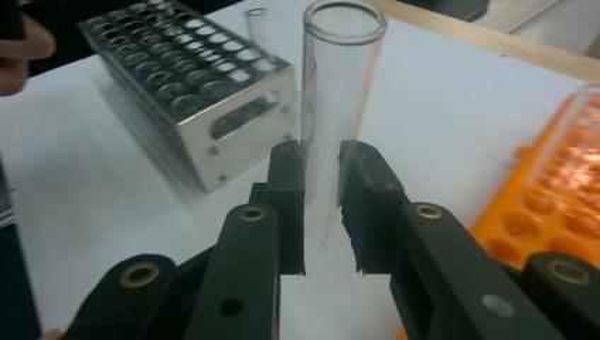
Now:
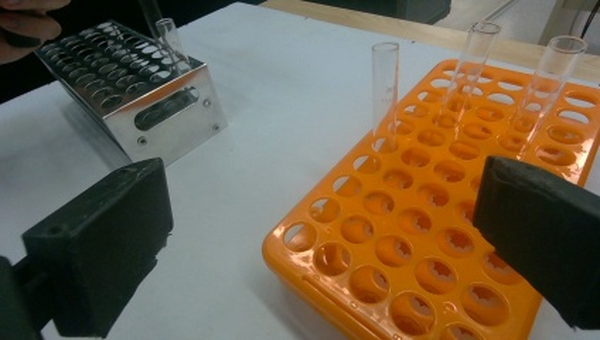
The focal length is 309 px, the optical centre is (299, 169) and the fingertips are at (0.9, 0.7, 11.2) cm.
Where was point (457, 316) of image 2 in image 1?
out of view
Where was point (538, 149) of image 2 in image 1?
out of view
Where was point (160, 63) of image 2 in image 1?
[234, 57]
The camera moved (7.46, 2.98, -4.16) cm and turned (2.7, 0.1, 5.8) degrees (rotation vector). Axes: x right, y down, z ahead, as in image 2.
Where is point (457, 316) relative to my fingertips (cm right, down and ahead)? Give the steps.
Same point in image 1: out of view, so can't triangulate
Depth by eye: about 13.3 cm
Right of the camera = (x - centre x) * depth / focal length = (457 - 299) * 13.3 / 309 = 6.8 cm
Down from the camera = (y - centre y) * depth / focal length = (316 - 169) * 13.3 / 309 = 6.3 cm
From the fingertips = (right, down, depth) - fingertips = (6.8, 6.3, 13.3) - (0.9, 0.7, 11.2) = (5.9, 5.6, 2.1) cm
Between the fingers? no
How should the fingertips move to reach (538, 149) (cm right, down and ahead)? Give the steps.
Same point in image 1: out of view, so can't triangulate
Depth by eye: about 19.3 cm
Right of the camera: about 15.1 cm
Down from the camera: about -1.3 cm
From the fingertips = (right, down, depth) - fingertips = (15.1, -1.3, 19.3) - (0.9, 0.7, 11.2) = (14.2, -2.0, 8.1) cm
Between the fingers? no
